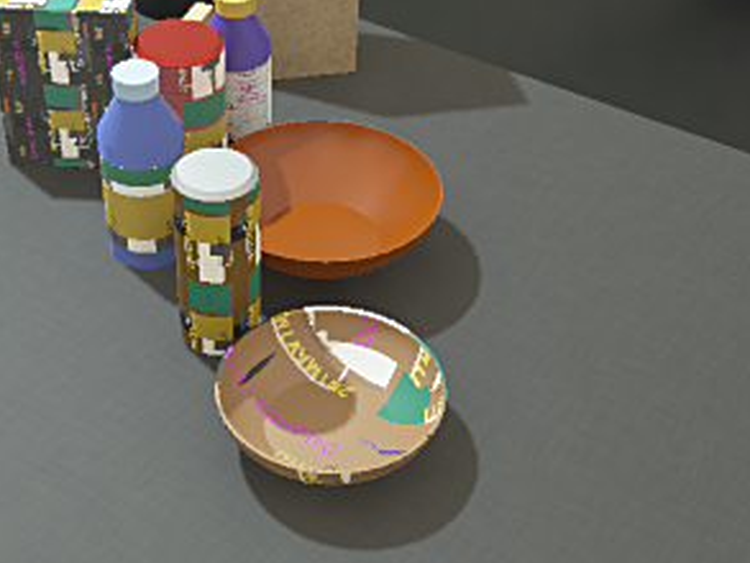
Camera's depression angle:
41°
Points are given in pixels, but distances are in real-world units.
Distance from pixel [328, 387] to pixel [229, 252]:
11.1 centimetres
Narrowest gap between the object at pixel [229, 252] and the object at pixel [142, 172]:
5.5 centimetres
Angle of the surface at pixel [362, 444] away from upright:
90°
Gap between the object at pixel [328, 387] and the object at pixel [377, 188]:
2.9 centimetres
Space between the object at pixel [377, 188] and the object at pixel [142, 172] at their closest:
1.3 centimetres
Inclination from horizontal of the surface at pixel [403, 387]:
42°
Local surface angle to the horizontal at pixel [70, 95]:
90°
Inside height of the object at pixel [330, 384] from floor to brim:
3.5 centimetres
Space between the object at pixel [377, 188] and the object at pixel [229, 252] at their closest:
0.6 centimetres
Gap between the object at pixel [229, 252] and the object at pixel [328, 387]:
1.5 centimetres
